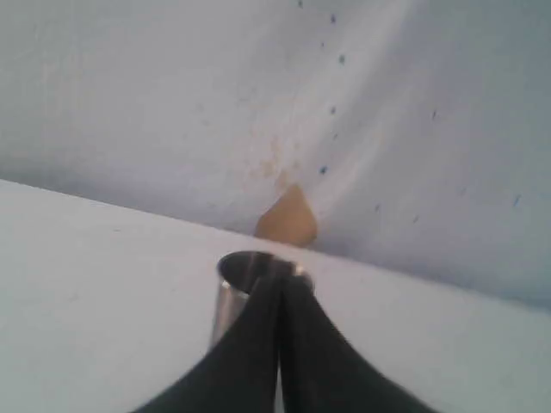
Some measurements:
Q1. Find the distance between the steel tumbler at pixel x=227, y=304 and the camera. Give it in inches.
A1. Around 13.9 inches.

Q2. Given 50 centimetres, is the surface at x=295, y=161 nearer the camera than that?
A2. Nope.

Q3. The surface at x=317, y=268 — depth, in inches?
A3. Around 26.2 inches.

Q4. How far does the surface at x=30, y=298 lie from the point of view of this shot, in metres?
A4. Around 0.449 metres.

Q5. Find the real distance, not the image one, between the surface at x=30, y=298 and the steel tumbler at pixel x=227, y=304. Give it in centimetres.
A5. Around 23.7 centimetres.

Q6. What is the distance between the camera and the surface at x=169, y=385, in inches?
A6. Around 15.0 inches.

